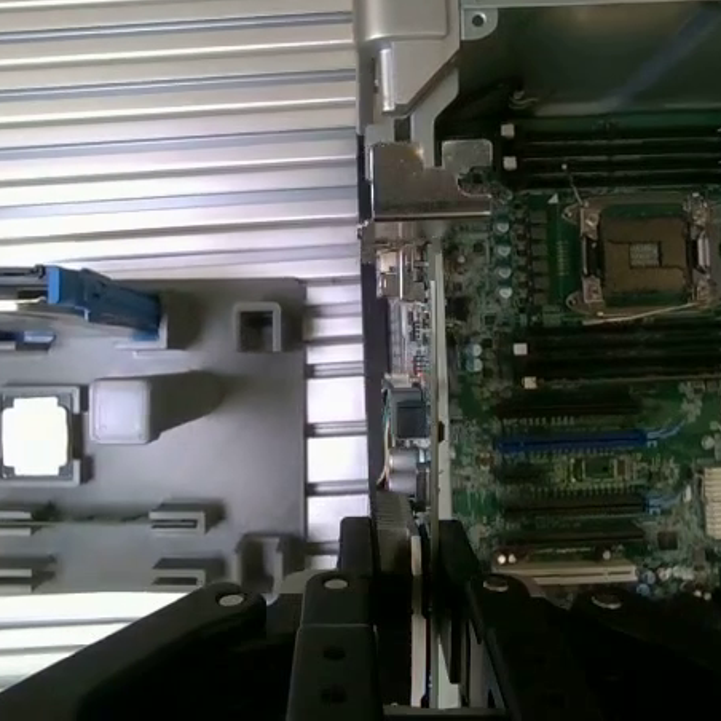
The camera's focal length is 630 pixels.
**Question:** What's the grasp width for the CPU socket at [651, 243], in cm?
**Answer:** 8.4 centimeters

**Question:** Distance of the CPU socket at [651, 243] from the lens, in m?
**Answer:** 0.397 meters

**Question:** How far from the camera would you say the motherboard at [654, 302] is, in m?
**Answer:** 0.395 meters

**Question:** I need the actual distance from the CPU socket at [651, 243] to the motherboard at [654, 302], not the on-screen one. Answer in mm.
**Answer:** 38 millimeters

